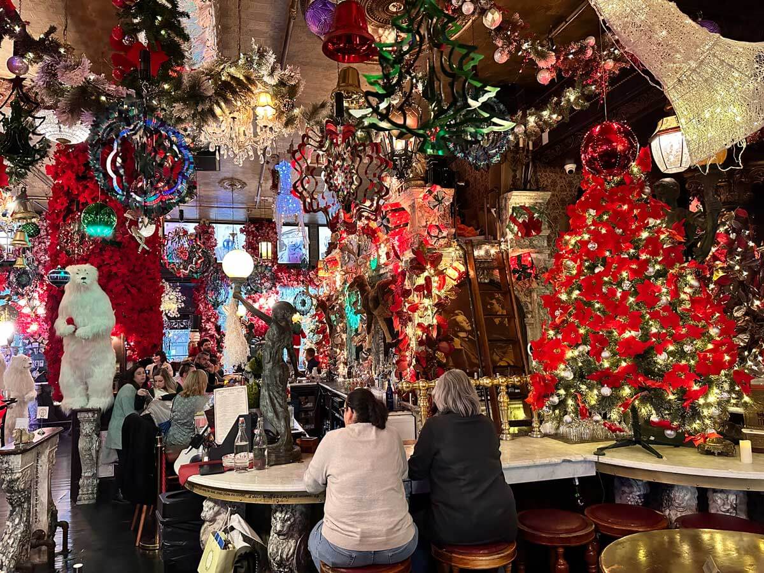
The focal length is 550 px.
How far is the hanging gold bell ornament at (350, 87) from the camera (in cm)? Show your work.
Endpoints: (348, 65), (348, 108)
Actual size ≈ 31.6 cm
Size in the image = 108 − 65 = 43 px
Depth = focal length × actual size / size in the image = 550 × 31.6 / 43 = 404.2 cm
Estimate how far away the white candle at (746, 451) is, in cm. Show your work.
Endpoints: (744, 439), (746, 463)
Actual size ≈ 15.1 cm
Size in the image = √((746 − 744)² + (463 − 439)²) = 24 px
Depth = focal length × actual size / size in the image = 550 × 15.1 / 24 = 346.0 cm
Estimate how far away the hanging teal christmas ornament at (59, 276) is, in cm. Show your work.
Endpoints: (49, 271), (67, 283)
Actual size ≈ 27.1 cm
Size in the image = √((67 − 49)² + (283 − 271)²) = 22 px
Depth = focal length × actual size / size in the image = 550 × 27.1 / 22 = 677.5 cm
